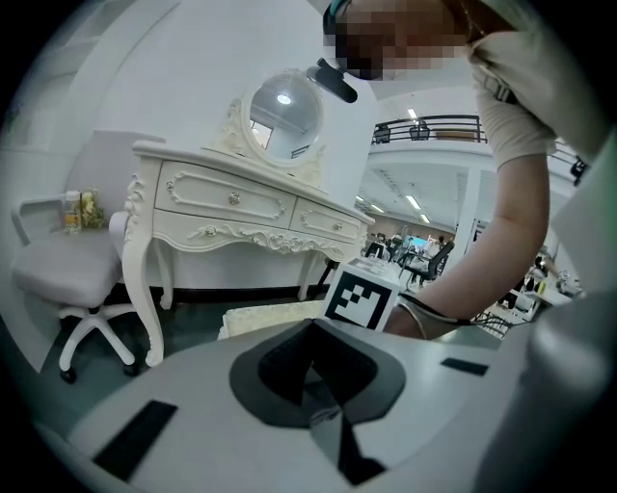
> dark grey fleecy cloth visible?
nope
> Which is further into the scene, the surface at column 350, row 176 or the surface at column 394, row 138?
surface at column 394, row 138
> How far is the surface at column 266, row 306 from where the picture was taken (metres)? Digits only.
0.346
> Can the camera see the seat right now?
yep
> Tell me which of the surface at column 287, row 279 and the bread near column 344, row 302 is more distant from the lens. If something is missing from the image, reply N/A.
N/A
